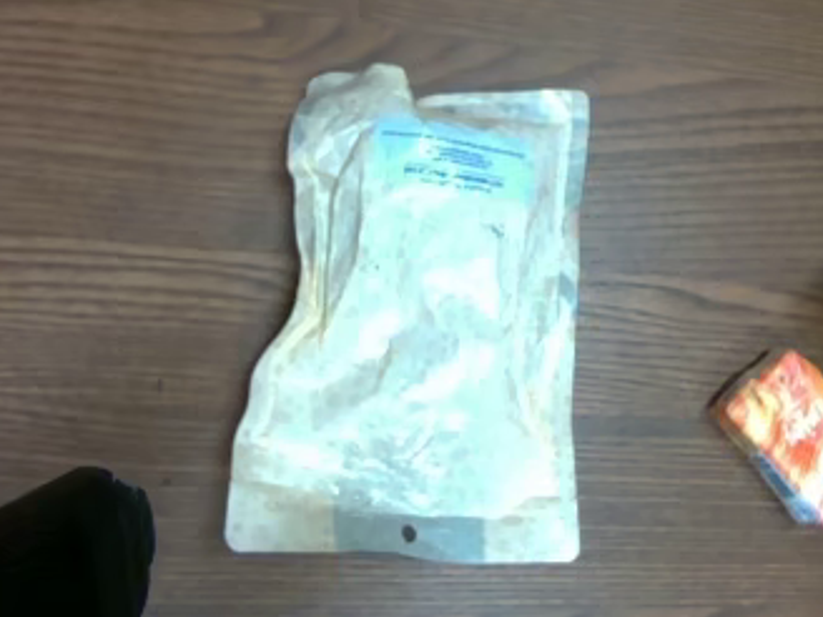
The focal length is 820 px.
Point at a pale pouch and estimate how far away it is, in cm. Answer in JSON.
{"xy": [405, 450], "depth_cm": 35.6}
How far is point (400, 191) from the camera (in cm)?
36.2
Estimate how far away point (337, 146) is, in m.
0.365
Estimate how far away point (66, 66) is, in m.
0.379
